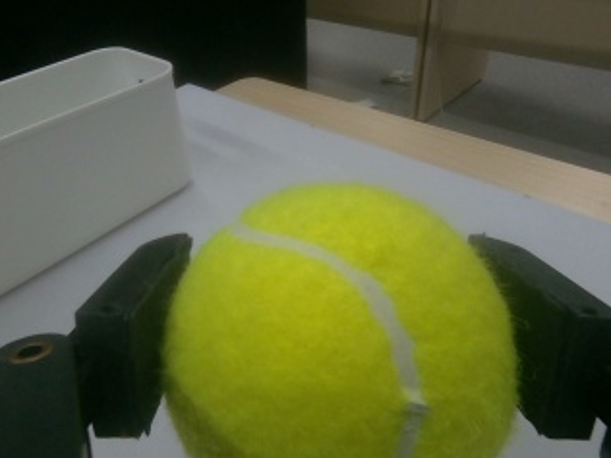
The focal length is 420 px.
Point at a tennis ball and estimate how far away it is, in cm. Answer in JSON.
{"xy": [339, 350], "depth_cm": 6.3}
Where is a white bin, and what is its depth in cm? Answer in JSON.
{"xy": [26, 163], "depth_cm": 24.2}
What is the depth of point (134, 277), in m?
0.078
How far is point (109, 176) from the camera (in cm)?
28.4
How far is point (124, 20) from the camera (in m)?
0.952
